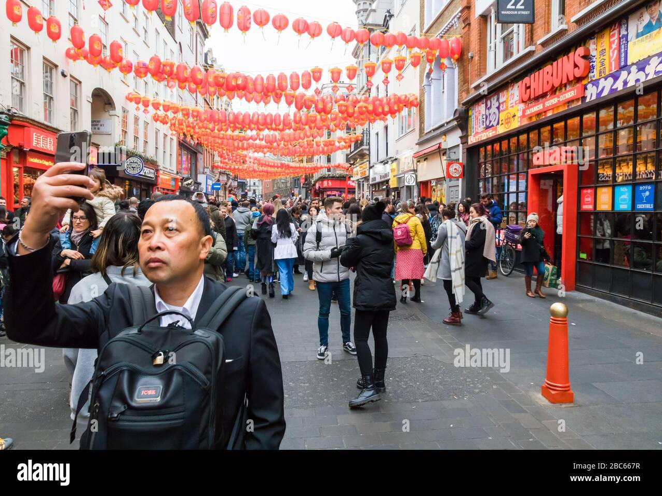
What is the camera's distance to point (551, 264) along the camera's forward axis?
36.3 feet

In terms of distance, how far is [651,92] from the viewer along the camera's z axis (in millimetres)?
8293

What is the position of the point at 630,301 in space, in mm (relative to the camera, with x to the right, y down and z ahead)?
(5468, 983, 8824)

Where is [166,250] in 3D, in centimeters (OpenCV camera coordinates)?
(-60, 1, 177)

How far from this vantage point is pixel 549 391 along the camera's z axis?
15.7 feet

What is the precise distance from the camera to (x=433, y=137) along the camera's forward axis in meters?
19.9

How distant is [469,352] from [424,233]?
3902 mm

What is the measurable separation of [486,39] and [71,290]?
14.8m

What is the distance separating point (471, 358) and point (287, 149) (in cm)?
2215

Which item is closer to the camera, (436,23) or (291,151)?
(436,23)

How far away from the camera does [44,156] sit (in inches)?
585

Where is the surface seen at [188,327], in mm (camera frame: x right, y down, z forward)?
(-533, 297, 1800)

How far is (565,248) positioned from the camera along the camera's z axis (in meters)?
10.6

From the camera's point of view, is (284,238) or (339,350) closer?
(339,350)

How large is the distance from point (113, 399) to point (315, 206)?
12.5 metres

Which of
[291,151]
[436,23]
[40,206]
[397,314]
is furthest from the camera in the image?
[291,151]

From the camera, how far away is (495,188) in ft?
48.6

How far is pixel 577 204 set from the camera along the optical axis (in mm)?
10495

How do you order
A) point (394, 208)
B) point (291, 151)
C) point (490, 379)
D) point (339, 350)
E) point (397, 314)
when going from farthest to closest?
point (291, 151), point (394, 208), point (397, 314), point (339, 350), point (490, 379)

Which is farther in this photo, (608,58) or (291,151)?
(291,151)

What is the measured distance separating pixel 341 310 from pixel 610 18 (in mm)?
7581

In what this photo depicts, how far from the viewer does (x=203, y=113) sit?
20.0 meters
